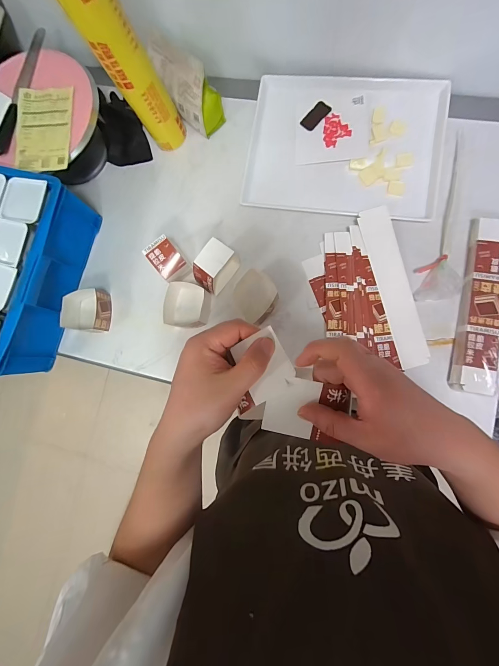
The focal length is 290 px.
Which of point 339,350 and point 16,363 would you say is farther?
point 16,363

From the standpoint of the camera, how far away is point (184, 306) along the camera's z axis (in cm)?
69.5

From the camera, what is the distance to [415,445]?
0.769 feet

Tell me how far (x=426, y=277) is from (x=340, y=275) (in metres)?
0.179

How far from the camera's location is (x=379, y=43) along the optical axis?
24.26 inches

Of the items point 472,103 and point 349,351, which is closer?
point 349,351

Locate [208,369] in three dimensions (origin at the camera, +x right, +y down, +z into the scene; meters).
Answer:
(-0.034, 0.030, 0.253)

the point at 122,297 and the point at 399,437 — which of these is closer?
the point at 399,437

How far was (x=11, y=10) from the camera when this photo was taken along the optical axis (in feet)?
2.270

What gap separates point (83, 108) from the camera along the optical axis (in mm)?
612

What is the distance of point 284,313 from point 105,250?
1.544 feet

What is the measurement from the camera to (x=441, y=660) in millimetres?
177

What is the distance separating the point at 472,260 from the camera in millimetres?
578

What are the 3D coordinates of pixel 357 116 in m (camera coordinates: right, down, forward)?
(0.246, -0.494, 0.642)

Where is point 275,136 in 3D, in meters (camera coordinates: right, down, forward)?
(0.063, -0.468, 0.677)

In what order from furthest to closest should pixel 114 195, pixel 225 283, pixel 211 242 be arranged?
1. pixel 114 195
2. pixel 225 283
3. pixel 211 242

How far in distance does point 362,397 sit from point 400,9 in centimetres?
81.8

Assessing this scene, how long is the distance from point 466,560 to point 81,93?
0.942 m

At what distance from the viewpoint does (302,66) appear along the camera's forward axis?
2.211 feet

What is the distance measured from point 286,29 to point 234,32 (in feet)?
0.384

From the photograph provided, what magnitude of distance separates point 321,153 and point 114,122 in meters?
0.524

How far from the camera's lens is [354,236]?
2.032ft

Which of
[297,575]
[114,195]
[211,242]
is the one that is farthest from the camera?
[114,195]
